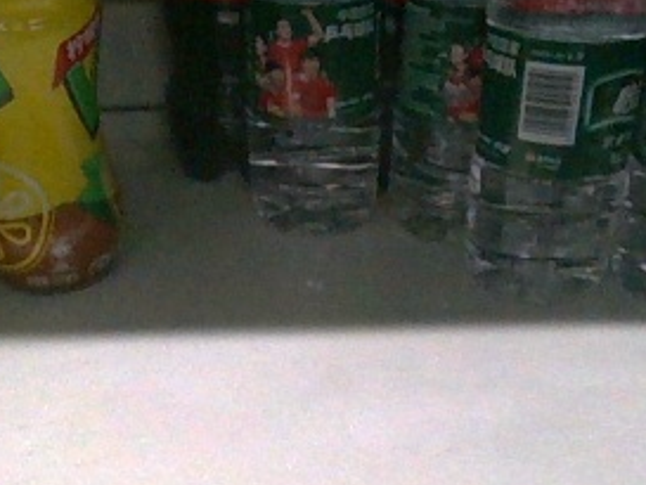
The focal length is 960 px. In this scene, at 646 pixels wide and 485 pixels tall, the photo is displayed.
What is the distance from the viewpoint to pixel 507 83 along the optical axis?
38.7 centimetres

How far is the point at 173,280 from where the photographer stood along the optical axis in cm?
43.8

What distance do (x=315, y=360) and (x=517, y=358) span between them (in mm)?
81

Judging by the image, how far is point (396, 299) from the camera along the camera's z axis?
428 millimetres

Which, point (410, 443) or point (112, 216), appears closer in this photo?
point (410, 443)

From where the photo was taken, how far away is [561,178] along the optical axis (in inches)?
15.44

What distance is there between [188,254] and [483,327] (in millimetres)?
147

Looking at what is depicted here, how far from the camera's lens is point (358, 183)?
475 millimetres

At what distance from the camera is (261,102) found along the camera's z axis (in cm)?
45.7

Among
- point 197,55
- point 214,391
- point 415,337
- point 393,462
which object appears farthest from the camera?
point 197,55

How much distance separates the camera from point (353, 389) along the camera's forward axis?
14.35 inches

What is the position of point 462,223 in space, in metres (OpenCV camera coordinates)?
(0.067, -0.008, 0.467)

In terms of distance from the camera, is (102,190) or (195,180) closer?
(102,190)

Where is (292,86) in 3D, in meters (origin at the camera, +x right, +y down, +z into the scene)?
(-0.015, -0.071, 0.443)

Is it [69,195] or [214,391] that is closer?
[214,391]

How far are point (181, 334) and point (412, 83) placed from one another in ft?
0.53

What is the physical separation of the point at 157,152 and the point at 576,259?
267 millimetres

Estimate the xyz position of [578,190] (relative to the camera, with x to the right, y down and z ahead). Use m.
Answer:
(0.104, -0.021, 0.396)

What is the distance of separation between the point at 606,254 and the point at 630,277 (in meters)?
0.01

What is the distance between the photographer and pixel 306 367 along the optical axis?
378mm

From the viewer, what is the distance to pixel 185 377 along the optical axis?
0.37 meters

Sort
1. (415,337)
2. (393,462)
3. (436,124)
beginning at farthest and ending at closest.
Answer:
(436,124)
(415,337)
(393,462)
